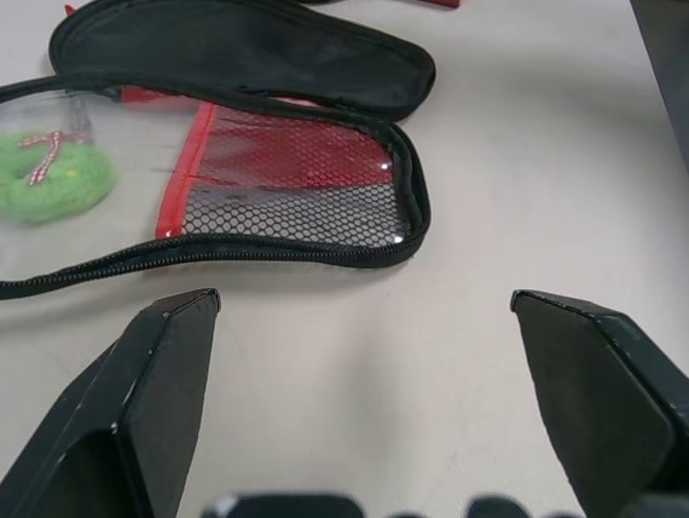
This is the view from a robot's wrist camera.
Between pixel (337, 13) and pixel (559, 206), how far is it? Report lengths in millimeters.
255
Compute the depth of pixel (559, 206) in camera coordinates. Report lengths in millimeters.
230
Depth of pixel (243, 44) from the viewer? Report lengths in millimeters.
334
For the log: distance between pixel (667, 216) and pixel (114, 9)? Report lengths in millimeters.
390
depth of pixel (114, 9)
Report lengths in millimeters.
355
